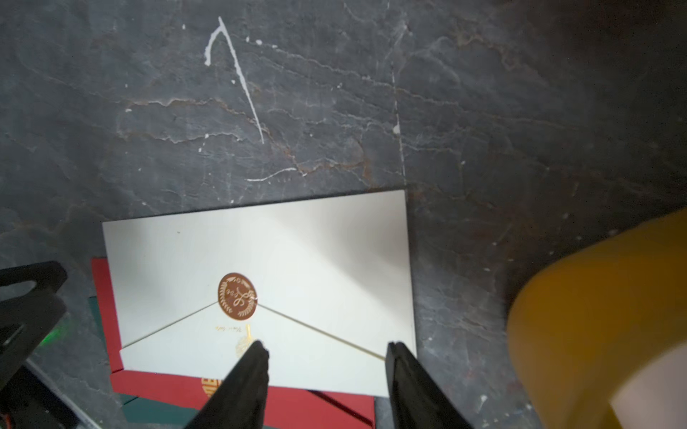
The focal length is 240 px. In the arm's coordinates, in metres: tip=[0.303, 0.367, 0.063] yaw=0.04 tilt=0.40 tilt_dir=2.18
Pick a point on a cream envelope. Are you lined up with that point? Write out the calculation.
Cream envelope: pixel (318, 255)
Going straight down, the gripper lands at: (350, 297)
Offset right in the image ≈ -0.019 m
Offset up in the image ≈ 0.022 m
Image right, in the arm's axes = (cos(yaw), sin(yaw)) = (cos(0.04), sin(0.04)) = (0.999, 0.040)
Image up, in the arm's axes = (-sin(yaw), cos(yaw)) = (-0.040, 0.999)
Move = offset right × image right + offset up × image up = -0.019 × (0.999, 0.040) + 0.022 × (-0.040, 0.999) = (-0.020, 0.021) m
Goal = tip + move = (0.303, 0.367) + (-0.020, 0.021) = (0.283, 0.388) m
Length of the move = √((-0.020)² + 0.021²) = 0.029 m
Lined up (within 0.02 m)? 0.029 ≥ 0.02, so no
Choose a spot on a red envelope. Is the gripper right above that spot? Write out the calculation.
Red envelope: pixel (299, 408)
Going straight down, the gripper lands at: (350, 297)
Offset right in the image ≈ -0.034 m
Offset up in the image ≈ -0.080 m
Image right, in the arm's axes = (cos(yaw), sin(yaw)) = (cos(0.04), sin(0.04)) = (0.999, 0.040)
Image up, in the arm's axes = (-sin(yaw), cos(yaw)) = (-0.040, 0.999)
Move = offset right × image right + offset up × image up = -0.034 × (0.999, 0.040) + (-0.080) × (-0.040, 0.999) = (-0.031, -0.081) m
Goal = tip + move = (0.303, 0.367) + (-0.031, -0.081) = (0.272, 0.286) m
Length of the move = √((-0.031)² + (-0.081)²) = 0.087 m
Lined up (within 0.02 m)? 0.087 ≥ 0.02, so no
